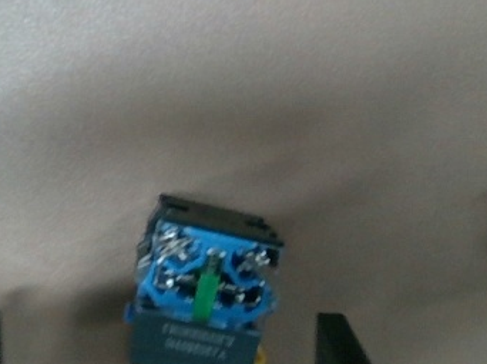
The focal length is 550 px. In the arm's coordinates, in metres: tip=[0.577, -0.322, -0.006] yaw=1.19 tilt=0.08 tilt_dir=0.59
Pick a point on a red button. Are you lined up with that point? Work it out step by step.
Red button: pixel (197, 327)
Where the gripper would land: (159, 327)
Offset right in the image ~ 0.010 m
Offset up in the image ~ 0.013 m
Image right, in the arm's axes = (cos(yaw), sin(yaw)) = (cos(1.19), sin(1.19)) = (0.372, 0.928)
Image up, in the arm's axes = (-sin(yaw), cos(yaw)) = (-0.928, 0.372)
Move = offset right * image right + offset up * image up = 0.010 * (0.372, 0.928) + 0.013 * (-0.928, 0.372) = (-0.008, 0.014) m
Goal = tip + move = (0.577, -0.322) + (-0.008, 0.014) = (0.569, -0.308) m
Distance to move = sqrt((-0.008)**2 + 0.014**2) = 0.016 m
Lined up (within 0.02 m)? 0.016 < 0.02, so yes
